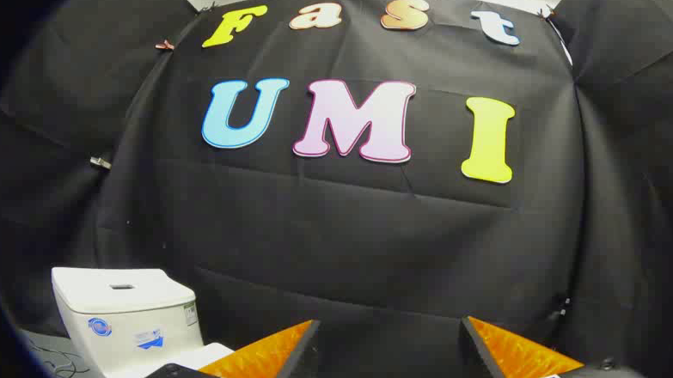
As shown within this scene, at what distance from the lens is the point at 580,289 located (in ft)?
1.870

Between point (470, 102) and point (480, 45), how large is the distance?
0.339m

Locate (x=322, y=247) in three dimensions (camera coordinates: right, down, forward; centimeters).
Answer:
(-4.3, 18.9, 78.2)

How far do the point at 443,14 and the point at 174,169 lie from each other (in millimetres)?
1296

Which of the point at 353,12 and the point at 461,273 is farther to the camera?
the point at 353,12

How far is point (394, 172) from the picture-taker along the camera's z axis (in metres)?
0.781

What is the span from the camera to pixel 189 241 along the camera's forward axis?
35.49 inches

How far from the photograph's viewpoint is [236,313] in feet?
2.625

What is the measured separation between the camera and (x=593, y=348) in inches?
16.42

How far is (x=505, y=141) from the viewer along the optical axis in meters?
0.734

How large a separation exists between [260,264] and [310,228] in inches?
8.16

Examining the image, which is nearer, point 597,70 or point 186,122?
point 597,70

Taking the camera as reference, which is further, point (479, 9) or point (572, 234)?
point (479, 9)

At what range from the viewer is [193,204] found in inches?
36.42

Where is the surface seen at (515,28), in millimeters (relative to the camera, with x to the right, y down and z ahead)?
(692, -807, 823)

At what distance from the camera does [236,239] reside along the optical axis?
854mm

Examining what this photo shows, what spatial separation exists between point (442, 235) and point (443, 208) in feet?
0.288

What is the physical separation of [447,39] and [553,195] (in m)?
0.755

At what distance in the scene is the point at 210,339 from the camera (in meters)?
0.805

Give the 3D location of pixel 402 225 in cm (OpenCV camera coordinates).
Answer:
(17.8, 11.4, 74.4)

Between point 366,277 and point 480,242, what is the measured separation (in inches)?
13.23
